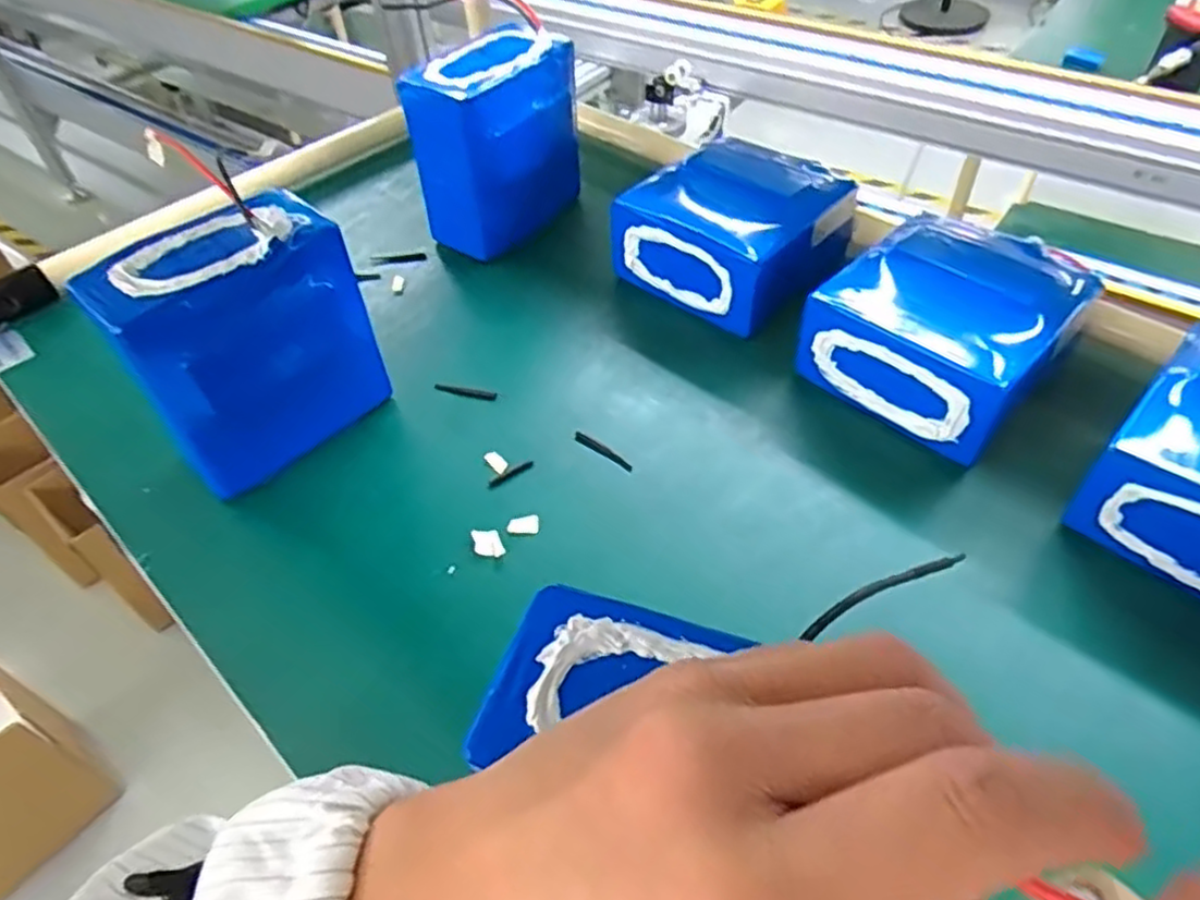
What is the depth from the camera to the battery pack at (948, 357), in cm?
54.9
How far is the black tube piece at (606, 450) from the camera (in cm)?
54.7
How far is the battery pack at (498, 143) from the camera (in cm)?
69.8
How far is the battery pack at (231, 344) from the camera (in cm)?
52.9
